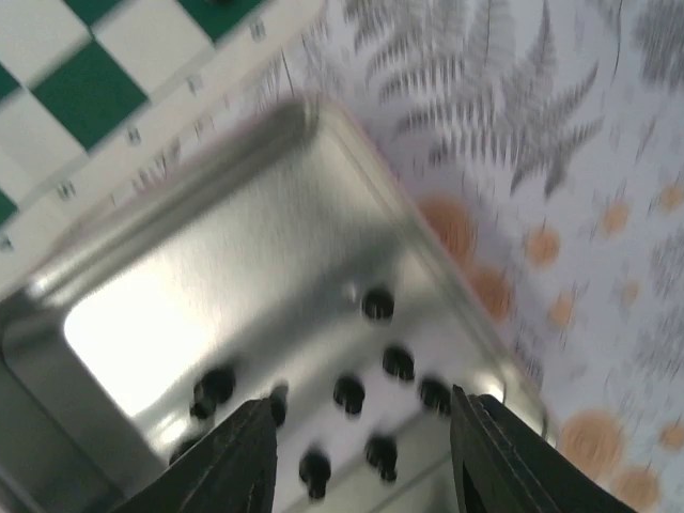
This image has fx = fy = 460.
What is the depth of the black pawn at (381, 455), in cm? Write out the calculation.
Real size ≈ 2.0 cm
Edges: (381, 436), (381, 479)
Size in the image = 479 − 436 = 43 px
Depth = focal length × real size / size in the image = 460 × 2.0 / 43 = 21.4 cm
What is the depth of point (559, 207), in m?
0.237
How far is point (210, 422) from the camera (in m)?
0.210
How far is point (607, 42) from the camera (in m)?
0.232
